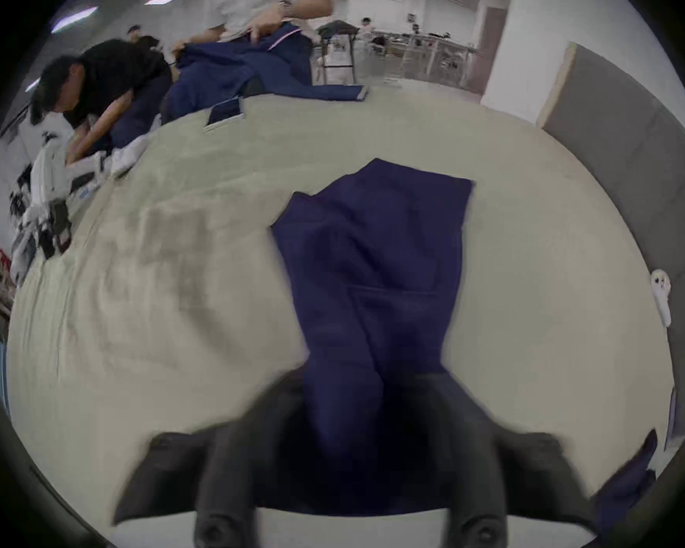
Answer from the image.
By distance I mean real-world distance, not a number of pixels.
Measure how far the spot at (477, 143) and the spot at (465, 275) are from each other.
26.3cm

Report the depth value at the spot at (465, 275).
14.8cm

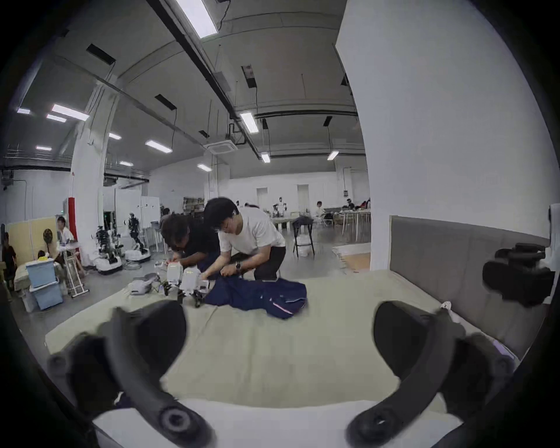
Measure how far the spot at (290, 314) and the spot at (359, 99) are from each other.
188.4cm

Report the depth value at the spot at (263, 333).
54.5cm

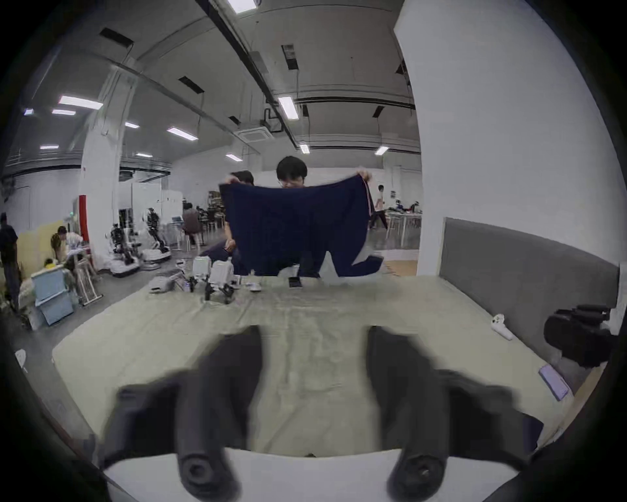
Measure how far the spot at (438, 203) and the spot at (271, 95) are from each other.
427.5cm

Report the depth value at the spot at (433, 319).
60.0cm

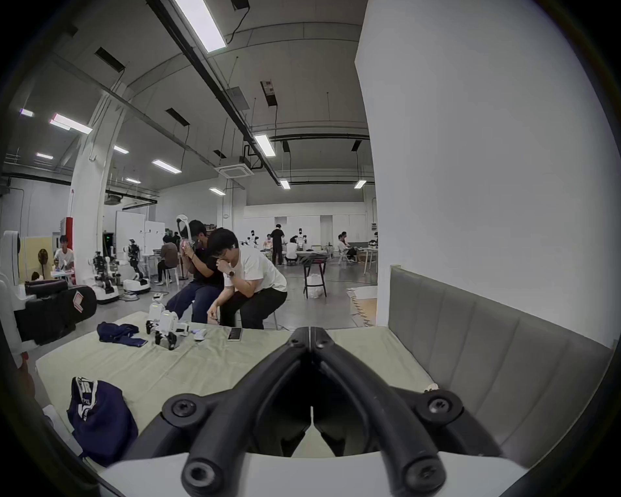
Measure how far the spot at (198, 108) and the spot at (300, 164) are from each other.
575.0cm

Report the depth value at the spot at (400, 238).
103.5cm

